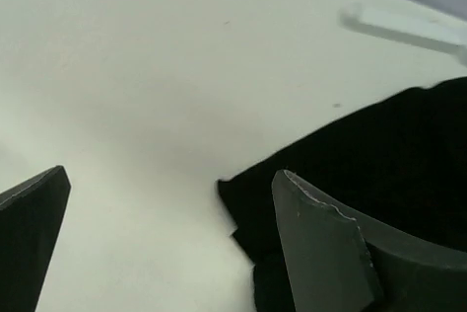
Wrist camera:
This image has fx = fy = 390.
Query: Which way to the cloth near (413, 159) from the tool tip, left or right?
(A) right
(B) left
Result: A
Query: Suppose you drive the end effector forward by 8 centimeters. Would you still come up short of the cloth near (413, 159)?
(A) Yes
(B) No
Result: A
